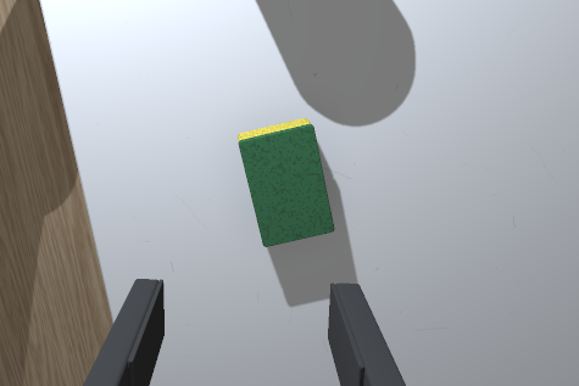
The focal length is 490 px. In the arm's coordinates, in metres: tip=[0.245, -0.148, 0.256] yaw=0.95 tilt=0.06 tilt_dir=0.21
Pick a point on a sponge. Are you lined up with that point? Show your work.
Sponge: pixel (287, 182)
Where the gripper would land: (232, 118)
Gap right in the picture ≈ 0.048 m
Gap up in the picture ≈ -0.049 m
Picture right, in the arm's axes = (cos(yaw), sin(yaw)) = (cos(0.95), sin(0.95)) = (0.582, 0.813)
Picture up, in the arm's axes = (-sin(yaw), cos(yaw)) = (-0.813, 0.582)
Move = gap right · picture right + gap up · picture up = 0.048 · (0.582, 0.813) + (-0.049) · (-0.813, 0.582) = (0.068, 0.011) m
New position = tip + move = (0.245, -0.148) + (0.068, 0.011) = (0.313, -0.137) m
Distance to move = √(0.068² + 0.011²) = 0.069 m
Lined up (within 0.02 m)? 0.069 ≥ 0.02, so no
